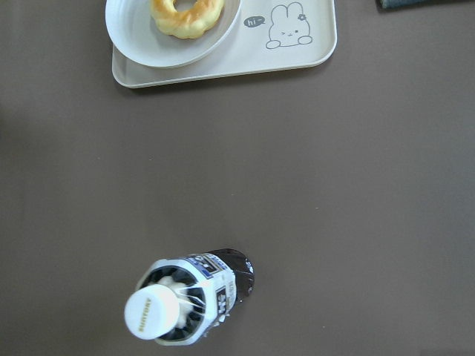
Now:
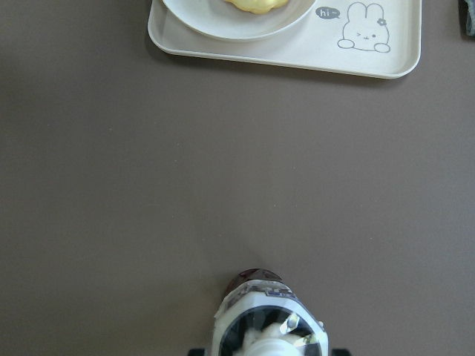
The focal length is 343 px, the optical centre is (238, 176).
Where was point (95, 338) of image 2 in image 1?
[111, 321]
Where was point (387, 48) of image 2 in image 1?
[310, 39]
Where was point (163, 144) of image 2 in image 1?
[139, 162]
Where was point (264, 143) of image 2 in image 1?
[217, 144]
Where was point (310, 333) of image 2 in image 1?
[193, 281]
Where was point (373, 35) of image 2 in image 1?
[296, 31]
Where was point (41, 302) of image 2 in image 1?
[70, 299]
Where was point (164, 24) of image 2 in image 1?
[126, 66]
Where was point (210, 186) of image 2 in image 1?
[179, 188]
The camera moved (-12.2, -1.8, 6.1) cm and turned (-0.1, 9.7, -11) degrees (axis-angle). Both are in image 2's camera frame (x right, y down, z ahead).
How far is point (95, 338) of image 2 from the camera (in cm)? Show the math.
In image 1: (111, 321)
Lens distortion: small
Without the rotation = (111, 321) rotated by (0.1, -9.7, 11) degrees = (12, 298)
Parallax in x = 12 − 95 = -83 px
Pixels from centre = 12 − 238 = -226 px
Depth = (focal length × move right − pixels from centre × move ahead) / parallax = (343 × (-12.2) − (-226) × 6.1) / (-83) = (-4184.6 − (-1378.6)) / (-83) = -2806 / (-83) = 33.8 cm
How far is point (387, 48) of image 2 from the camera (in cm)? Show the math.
In image 1: (310, 39)
Lens distortion: small
Without the rotation = (310, 39) rotated by (0.1, -9.7, 11) degrees = (275, 52)
Parallax in x = 275 − 387 = -112 px
Pixels from centre = 275 − 238 = 37 px
Depth = (focal length × move right − pixels from centre × move ahead) / parallax = (343 × (-12.2) − 37 × 6.1) / (-112) = (-4184.6 − 225.7) / (-112) = -4410.3 / (-112) = 39.4 cm
